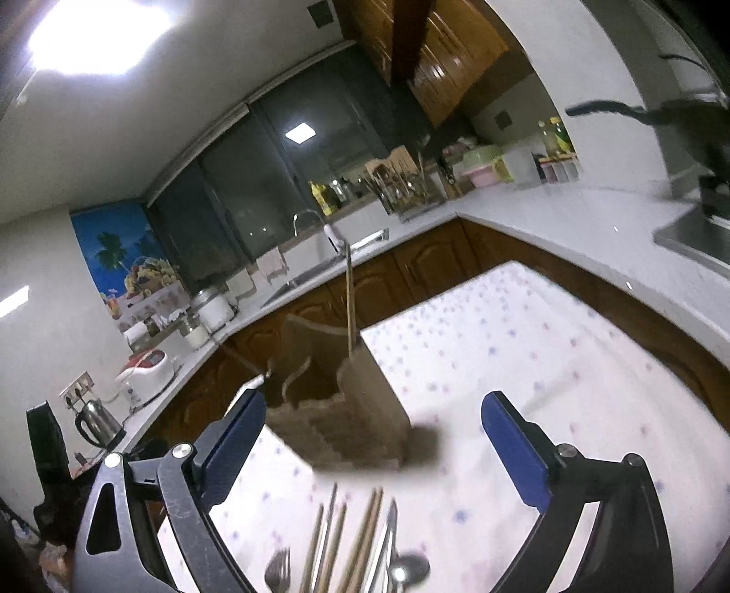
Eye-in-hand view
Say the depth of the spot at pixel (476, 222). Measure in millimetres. 958 mm
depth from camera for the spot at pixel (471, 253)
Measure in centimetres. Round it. 127 cm
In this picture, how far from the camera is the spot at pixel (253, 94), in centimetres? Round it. 153 cm
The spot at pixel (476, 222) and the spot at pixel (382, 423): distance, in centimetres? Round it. 91 cm
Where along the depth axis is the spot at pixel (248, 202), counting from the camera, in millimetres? 1924 mm
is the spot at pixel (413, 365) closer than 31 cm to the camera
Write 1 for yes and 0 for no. 0
